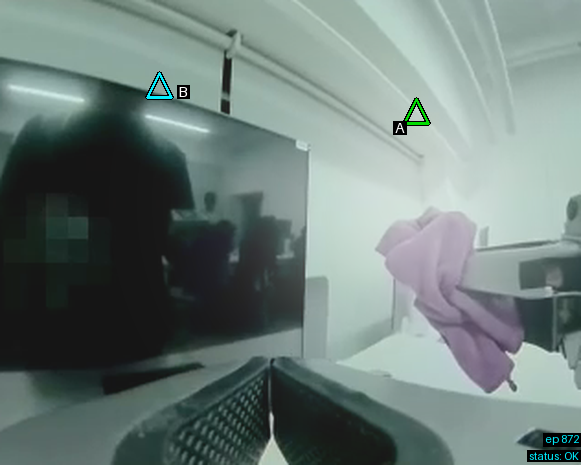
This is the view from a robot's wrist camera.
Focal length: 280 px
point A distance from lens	146.5 cm
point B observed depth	63.0 cm
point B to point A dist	139.7 cm
